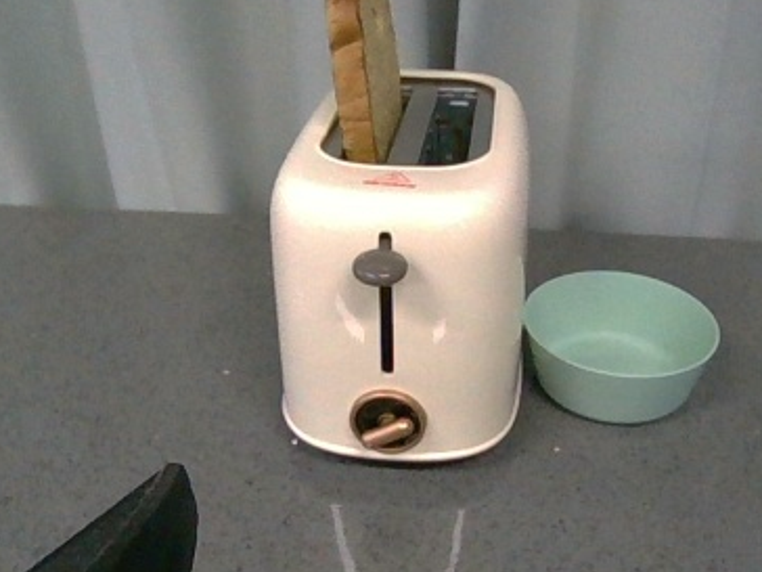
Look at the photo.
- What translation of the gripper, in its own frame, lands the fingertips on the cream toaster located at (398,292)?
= left 30 millimeters, then down 112 millimeters, then forward 265 millimeters
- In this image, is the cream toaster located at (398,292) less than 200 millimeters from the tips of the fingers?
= no
